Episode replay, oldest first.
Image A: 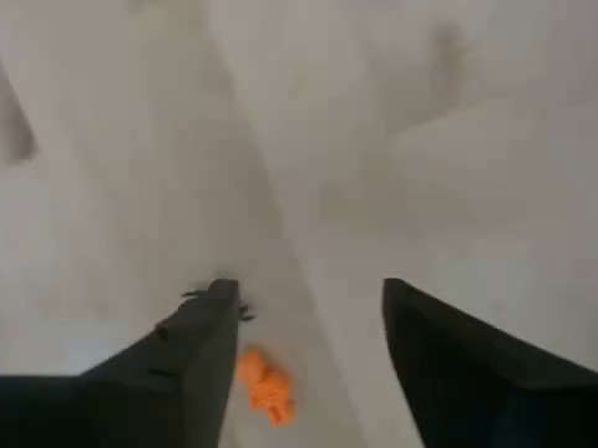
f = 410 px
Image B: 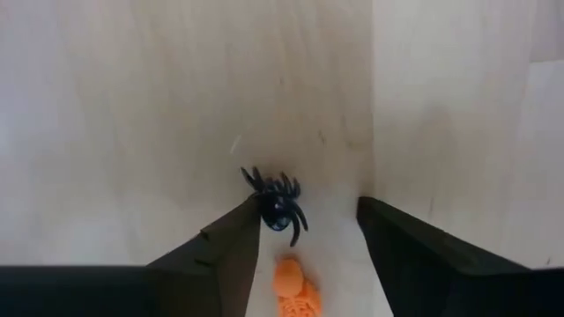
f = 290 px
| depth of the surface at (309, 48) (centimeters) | 9.5 |
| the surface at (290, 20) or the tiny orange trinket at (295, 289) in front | surface at (290, 20) |
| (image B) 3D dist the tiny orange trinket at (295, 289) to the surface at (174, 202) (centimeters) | 6.1 |
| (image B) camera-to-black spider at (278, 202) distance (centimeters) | 10.5 |
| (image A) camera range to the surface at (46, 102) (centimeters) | 16.0 |
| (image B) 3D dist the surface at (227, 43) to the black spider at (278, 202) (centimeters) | 5.8 |
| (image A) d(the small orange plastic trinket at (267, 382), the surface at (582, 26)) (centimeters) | 16.2 |
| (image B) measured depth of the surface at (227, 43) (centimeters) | 9.6 |
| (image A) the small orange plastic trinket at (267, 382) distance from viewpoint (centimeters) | 16.6 |
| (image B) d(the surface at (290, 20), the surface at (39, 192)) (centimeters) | 12.4 |
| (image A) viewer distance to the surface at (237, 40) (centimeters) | 14.1 |
